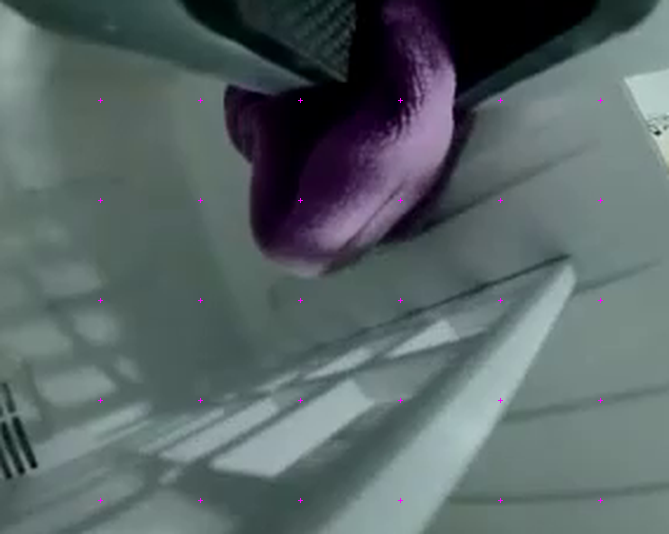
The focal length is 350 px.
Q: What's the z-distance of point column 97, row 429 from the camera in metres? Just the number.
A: 0.144
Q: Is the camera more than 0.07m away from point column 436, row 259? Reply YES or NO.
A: YES.
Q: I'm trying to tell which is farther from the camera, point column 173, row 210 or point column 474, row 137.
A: point column 173, row 210
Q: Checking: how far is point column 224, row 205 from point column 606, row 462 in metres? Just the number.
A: 0.230
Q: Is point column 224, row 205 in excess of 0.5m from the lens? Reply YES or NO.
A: NO.
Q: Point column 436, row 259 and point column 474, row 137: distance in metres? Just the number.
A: 0.048
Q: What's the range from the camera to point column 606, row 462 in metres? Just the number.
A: 0.096
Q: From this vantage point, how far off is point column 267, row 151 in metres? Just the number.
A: 0.102
